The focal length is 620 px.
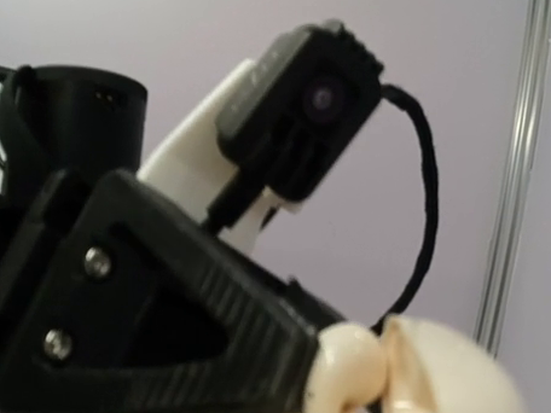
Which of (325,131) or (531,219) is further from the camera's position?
(531,219)

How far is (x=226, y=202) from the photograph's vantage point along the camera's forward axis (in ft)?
0.603

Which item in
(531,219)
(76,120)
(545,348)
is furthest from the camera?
(531,219)

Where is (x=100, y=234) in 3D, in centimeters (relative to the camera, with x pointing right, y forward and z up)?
(-4.0, 13.9, -0.6)

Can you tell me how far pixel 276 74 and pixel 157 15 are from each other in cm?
65.4

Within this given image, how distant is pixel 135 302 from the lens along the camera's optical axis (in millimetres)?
138

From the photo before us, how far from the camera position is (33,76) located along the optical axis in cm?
23.2

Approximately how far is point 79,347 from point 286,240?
0.712 metres

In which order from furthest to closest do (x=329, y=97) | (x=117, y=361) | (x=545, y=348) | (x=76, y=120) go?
(x=545, y=348) → (x=76, y=120) → (x=329, y=97) → (x=117, y=361)

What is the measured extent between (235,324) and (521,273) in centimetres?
90.3

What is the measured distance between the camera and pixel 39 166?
225mm

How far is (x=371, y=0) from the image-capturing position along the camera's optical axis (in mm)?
863

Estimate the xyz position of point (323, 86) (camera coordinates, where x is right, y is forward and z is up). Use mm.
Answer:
(14, 185, 36)

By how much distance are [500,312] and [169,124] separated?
1.919ft

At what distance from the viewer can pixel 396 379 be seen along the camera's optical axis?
0.356 feet

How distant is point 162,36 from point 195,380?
0.733m

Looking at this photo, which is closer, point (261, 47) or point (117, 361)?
point (117, 361)

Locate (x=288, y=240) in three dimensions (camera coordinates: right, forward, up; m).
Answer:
(0.017, 0.844, -0.047)

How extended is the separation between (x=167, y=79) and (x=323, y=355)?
2.393ft

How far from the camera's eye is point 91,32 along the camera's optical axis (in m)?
0.755

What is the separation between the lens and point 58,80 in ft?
0.749

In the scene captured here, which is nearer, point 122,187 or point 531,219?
point 122,187

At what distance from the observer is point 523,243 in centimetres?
92.3
